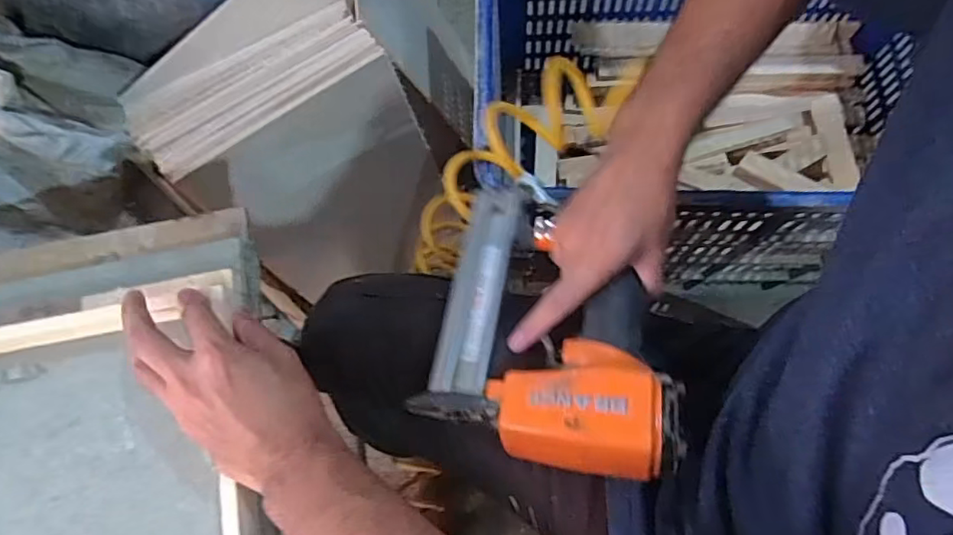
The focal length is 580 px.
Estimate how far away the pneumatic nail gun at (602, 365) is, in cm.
42.5
